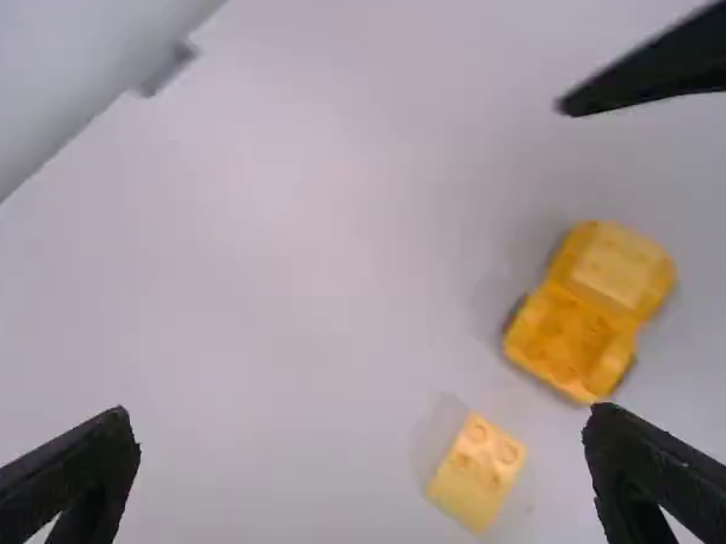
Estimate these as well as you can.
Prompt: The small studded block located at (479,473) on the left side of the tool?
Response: no

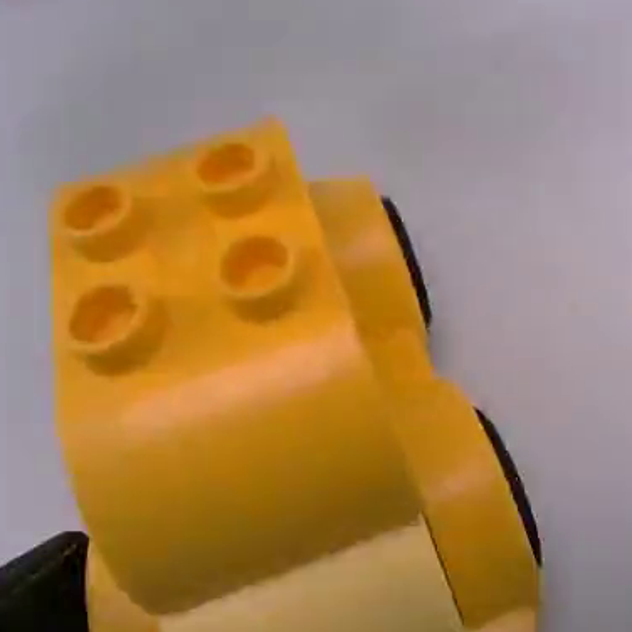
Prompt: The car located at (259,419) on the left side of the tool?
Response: yes

